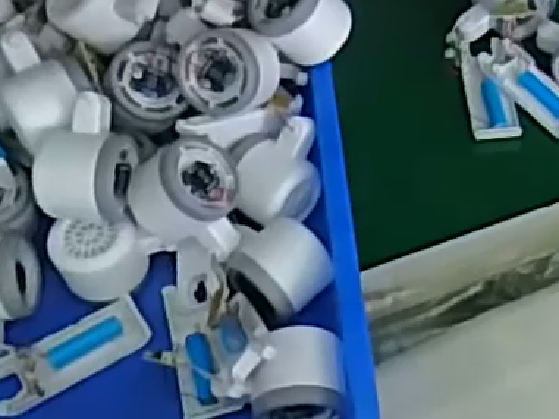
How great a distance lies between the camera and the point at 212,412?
60.4cm

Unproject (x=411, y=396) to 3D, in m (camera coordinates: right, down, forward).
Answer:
(0.090, 0.126, 0.602)

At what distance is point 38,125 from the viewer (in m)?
0.636

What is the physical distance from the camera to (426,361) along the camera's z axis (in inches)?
24.25

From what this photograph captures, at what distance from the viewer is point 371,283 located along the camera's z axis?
66.7cm

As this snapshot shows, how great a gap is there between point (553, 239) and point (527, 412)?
13.9cm

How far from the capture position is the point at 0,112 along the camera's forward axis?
0.665 metres

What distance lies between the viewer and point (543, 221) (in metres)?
0.671

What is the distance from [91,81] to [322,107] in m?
0.157

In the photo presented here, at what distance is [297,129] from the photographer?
2.138 feet

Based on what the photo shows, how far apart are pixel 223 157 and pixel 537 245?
237mm

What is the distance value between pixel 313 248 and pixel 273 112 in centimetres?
10.5

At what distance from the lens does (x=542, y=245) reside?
0.652 m

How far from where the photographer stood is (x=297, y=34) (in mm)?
677

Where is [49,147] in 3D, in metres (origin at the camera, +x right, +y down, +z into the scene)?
(-0.145, -0.040, 0.625)

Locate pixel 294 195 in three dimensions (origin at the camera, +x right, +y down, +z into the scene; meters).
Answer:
(0.013, -0.010, 0.655)
